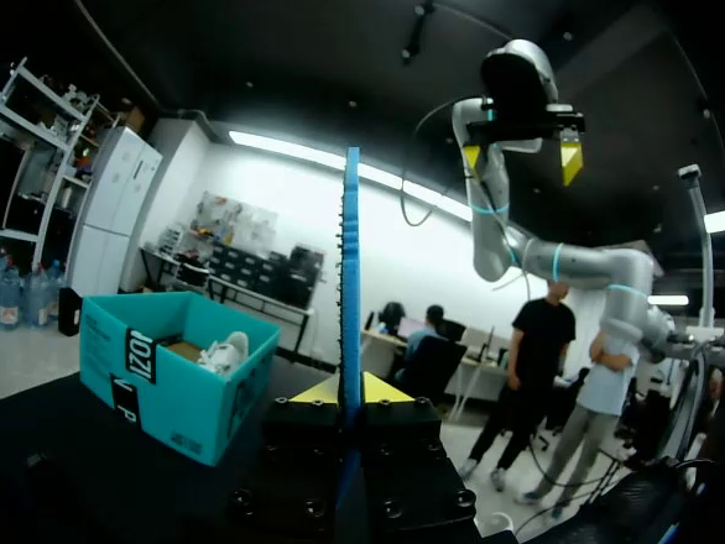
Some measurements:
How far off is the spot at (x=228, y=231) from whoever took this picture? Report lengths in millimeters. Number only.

3033

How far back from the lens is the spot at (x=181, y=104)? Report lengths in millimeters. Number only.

2313

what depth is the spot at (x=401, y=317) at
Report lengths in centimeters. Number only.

306.9

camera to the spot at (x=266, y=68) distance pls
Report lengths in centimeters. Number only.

232.5

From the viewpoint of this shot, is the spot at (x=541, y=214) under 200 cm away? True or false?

False.

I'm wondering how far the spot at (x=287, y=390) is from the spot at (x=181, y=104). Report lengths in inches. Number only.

149.0

